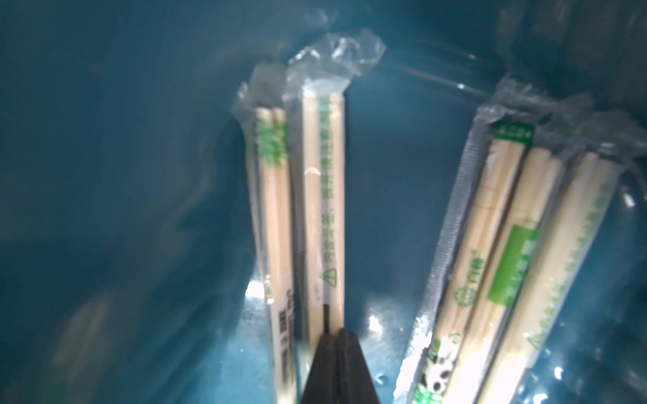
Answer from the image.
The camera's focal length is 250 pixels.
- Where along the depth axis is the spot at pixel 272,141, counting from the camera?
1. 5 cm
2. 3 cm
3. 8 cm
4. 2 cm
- 3.
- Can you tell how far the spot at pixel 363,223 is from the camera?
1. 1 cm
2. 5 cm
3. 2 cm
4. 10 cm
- 4.
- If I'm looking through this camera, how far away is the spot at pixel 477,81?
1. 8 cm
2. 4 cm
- 1.
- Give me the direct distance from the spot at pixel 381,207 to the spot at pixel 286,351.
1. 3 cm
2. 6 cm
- 2.
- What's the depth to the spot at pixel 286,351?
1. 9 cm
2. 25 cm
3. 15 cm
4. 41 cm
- 1.
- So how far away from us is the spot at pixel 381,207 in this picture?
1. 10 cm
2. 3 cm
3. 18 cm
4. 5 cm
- 1.
